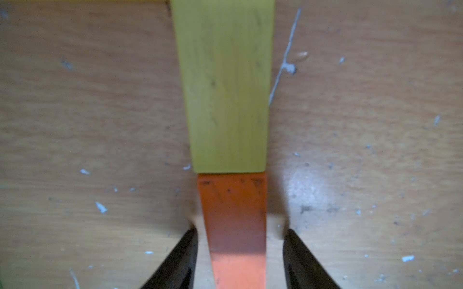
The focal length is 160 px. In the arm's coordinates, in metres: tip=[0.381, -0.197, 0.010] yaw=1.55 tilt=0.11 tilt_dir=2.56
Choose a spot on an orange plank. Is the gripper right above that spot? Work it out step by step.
Orange plank: pixel (234, 194)
Spot straight below the gripper: (237, 238)
Gap right in the picture ≈ -0.003 m
Gap up in the picture ≈ 0.038 m
Picture right, in the arm's axes = (cos(yaw), sin(yaw)) = (cos(1.55), sin(1.55)) = (0.021, 1.000)
Picture up, in the arm's axes = (-sin(yaw), cos(yaw)) = (-1.000, 0.021)
Move = gap right * picture right + gap up * picture up = -0.003 * (0.021, 1.000) + 0.038 * (-1.000, 0.021) = (-0.038, -0.002) m
New position = tip + move = (0.381, -0.197) + (-0.038, -0.002) = (0.343, -0.199) m
Distance to move = sqrt((-0.038)^2 + (-0.002)^2) = 0.038 m
Lined up (within 0.02 m)? 0.038 >= 0.02, so no
